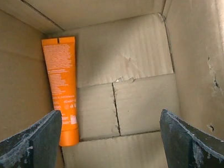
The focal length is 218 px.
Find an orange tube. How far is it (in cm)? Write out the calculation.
Location: (60, 88)
Opposite edges: (58, 37), (62, 146)
Size in the image = sqrt((62 - 58)**2 + (146 - 37)**2) = 109 px
True size ~ 15.1 cm
Depth = focal length * true size / size in the image = 218 * 15.1 / 109 = 30.2 cm
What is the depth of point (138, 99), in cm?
31.9
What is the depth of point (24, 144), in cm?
8.8
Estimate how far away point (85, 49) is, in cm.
32.8
